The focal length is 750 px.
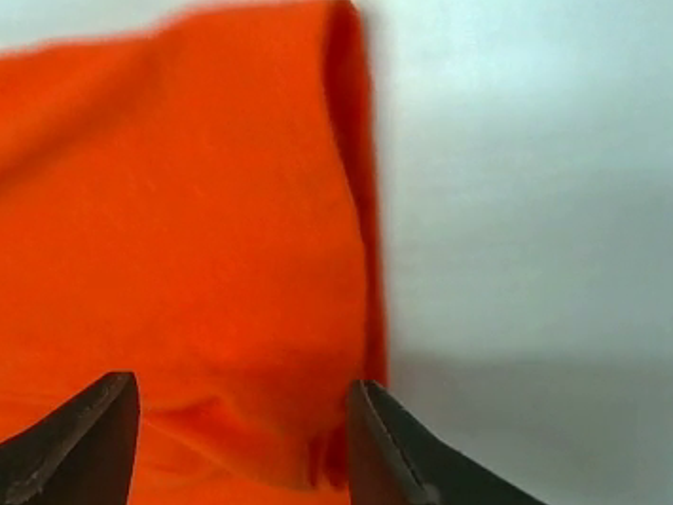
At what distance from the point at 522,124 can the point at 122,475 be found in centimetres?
12.5

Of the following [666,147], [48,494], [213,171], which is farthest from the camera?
[213,171]

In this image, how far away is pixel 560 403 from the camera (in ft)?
0.666

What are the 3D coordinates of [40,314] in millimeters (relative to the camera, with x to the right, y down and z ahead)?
(-101, 21, 245)

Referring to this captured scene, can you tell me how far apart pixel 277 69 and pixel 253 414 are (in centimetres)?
9.7

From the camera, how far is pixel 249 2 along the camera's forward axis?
19.6cm

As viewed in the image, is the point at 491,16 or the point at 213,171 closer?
the point at 491,16

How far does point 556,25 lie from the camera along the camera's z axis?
181 millimetres

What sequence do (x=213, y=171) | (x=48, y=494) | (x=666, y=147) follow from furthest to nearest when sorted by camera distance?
(x=213, y=171)
(x=666, y=147)
(x=48, y=494)

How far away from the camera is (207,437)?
0.710 feet

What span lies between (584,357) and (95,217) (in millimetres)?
148

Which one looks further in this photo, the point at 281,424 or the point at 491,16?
the point at 281,424

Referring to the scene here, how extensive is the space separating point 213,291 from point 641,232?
116 millimetres

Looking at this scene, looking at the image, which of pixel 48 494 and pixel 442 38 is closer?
pixel 48 494

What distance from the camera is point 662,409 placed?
195 mm

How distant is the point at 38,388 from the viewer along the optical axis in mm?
252

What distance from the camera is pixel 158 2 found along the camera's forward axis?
8.18 inches

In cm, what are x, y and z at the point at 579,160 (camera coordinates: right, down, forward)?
(5.8, -2.2, 18.7)

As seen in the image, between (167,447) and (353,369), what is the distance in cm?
6.7

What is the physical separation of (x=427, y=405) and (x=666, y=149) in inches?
3.56

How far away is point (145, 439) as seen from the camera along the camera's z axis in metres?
0.229

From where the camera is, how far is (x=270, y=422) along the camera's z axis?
214 millimetres

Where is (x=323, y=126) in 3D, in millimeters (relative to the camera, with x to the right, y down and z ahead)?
(-4, -32, 192)
